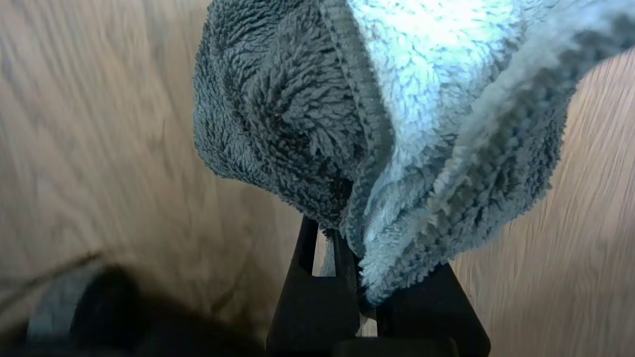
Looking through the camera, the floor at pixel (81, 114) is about 44 cm away.
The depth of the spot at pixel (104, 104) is 43 cm.
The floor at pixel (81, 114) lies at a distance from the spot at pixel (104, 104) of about 3 cm.
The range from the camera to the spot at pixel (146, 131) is 45 cm.
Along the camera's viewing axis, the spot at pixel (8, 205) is 50 cm out.
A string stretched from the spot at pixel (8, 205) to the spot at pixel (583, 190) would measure 76 cm.
